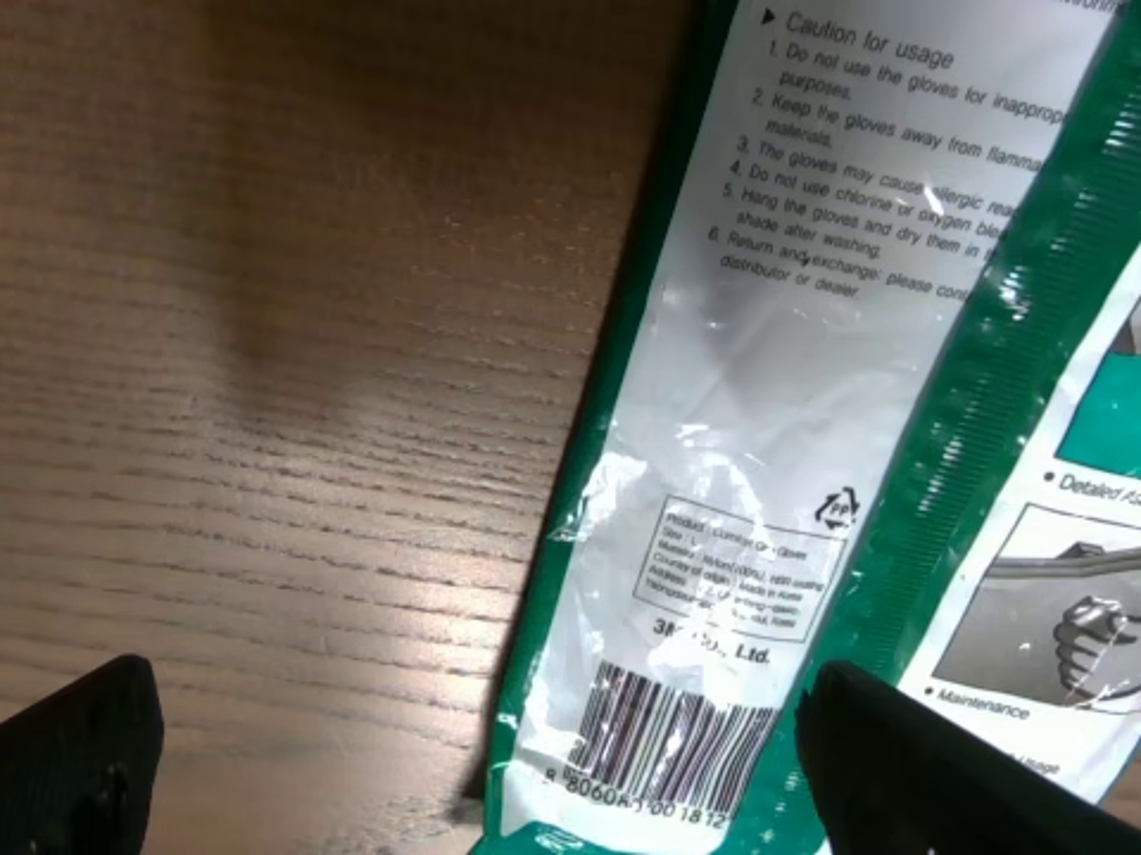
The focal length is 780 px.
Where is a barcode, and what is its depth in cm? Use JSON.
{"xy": [669, 749], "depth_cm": 15.8}
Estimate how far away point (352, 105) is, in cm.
12.5
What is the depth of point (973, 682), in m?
0.149
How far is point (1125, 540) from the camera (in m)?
0.137
